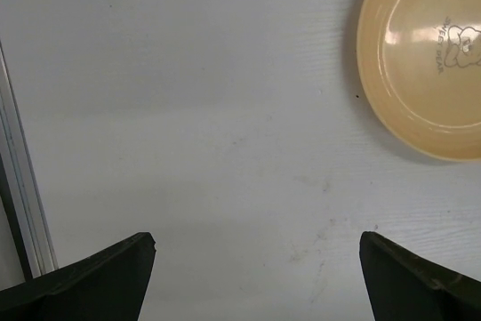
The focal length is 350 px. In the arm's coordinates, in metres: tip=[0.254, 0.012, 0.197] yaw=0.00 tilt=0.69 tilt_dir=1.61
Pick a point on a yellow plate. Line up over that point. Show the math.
Yellow plate: at (453, 54)
Going straight down, the gripper lands at: (267, 179)
Gap right in the picture ≈ 0.159 m
Gap up in the picture ≈ 0.107 m
Picture right, in the arm's axes = (cos(yaw), sin(yaw)) = (cos(0.00), sin(0.00)) = (1.000, 0.000)
Picture up, in the arm's axes = (-sin(yaw), cos(yaw)) = (0.000, 1.000)
Move = gap right × picture right + gap up × picture up = 0.159 × (1.000, 0.000) + 0.107 × (0.000, 1.000) = (0.159, 0.107) m
New position = tip + move = (0.254, 0.012) + (0.159, 0.107) = (0.413, 0.119) m
Length of the move = √(0.159² + 0.107²) = 0.192 m
Lined up already (within 0.02 m)? 0.192 ≥ 0.02, so no
